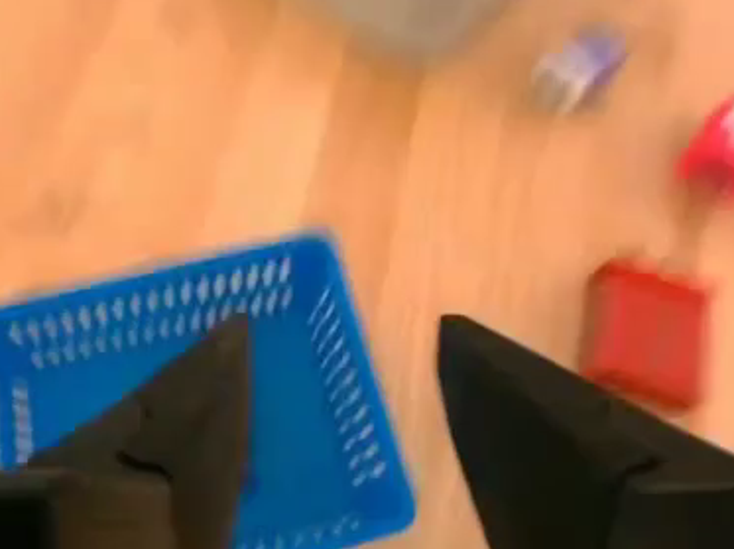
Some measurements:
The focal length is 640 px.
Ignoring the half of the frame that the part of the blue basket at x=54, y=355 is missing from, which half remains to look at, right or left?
Left.

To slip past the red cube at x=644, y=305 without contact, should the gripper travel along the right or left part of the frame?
Left.

